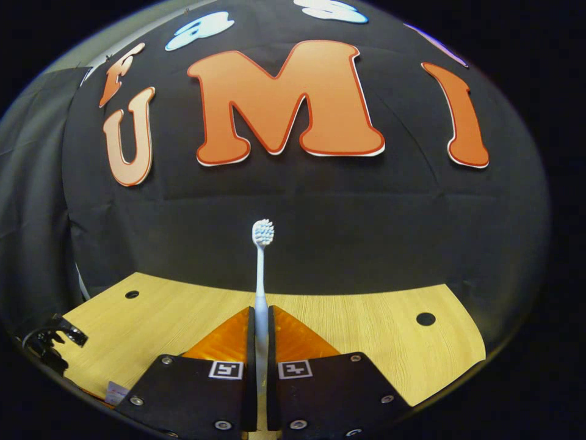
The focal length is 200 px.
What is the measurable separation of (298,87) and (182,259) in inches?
20.72

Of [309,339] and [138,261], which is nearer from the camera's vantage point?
[309,339]

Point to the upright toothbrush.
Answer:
(261,269)

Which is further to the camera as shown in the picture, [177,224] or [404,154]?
[177,224]

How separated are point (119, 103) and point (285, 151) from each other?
0.520 m

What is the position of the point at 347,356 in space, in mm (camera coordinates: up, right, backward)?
(-70, 29, -67)

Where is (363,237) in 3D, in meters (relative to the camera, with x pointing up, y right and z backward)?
(-0.037, 0.141, -0.370)

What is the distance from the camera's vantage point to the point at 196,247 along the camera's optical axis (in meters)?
0.428

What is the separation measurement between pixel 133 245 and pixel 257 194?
47.2 centimetres

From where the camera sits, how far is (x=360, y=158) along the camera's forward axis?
0.312 m

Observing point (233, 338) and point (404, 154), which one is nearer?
point (233, 338)

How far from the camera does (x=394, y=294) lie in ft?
1.340

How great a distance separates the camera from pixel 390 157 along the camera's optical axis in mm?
304

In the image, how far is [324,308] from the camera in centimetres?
39.7

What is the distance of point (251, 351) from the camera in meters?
0.076

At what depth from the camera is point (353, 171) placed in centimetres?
32.3

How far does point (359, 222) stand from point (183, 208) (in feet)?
1.225

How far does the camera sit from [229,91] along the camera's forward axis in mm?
280
